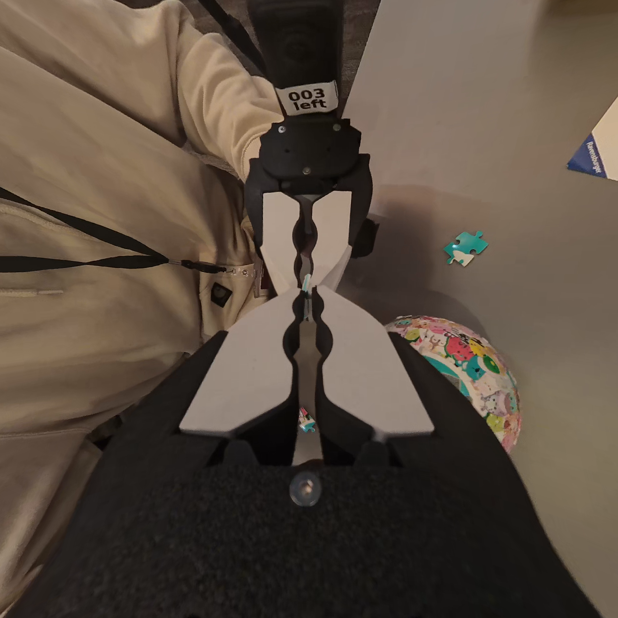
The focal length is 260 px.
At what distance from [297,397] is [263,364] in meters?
0.014

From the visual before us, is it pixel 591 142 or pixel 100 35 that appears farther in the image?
pixel 100 35

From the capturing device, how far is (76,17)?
0.266 metres

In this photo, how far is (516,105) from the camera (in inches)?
9.56

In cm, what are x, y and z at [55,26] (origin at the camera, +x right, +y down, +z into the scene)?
(-25.3, -28.1, 25.8)

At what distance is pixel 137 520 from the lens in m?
0.045

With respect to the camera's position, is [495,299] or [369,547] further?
[495,299]

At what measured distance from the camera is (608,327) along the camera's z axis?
209 mm

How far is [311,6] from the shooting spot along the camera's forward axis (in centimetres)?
11.4

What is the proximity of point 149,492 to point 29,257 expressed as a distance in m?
0.328

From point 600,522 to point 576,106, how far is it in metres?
0.345

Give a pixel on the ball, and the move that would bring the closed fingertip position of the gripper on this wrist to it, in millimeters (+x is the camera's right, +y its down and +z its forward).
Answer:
(474, 368), offset (107, 47, 23)

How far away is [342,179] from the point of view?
7.19 inches

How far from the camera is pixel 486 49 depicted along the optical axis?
25.5 cm

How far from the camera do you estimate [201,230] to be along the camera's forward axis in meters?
0.386

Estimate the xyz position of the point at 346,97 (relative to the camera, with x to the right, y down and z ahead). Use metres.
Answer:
(0.149, -0.842, 1.033)

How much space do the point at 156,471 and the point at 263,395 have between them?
0.091 feet

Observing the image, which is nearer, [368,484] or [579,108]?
[368,484]
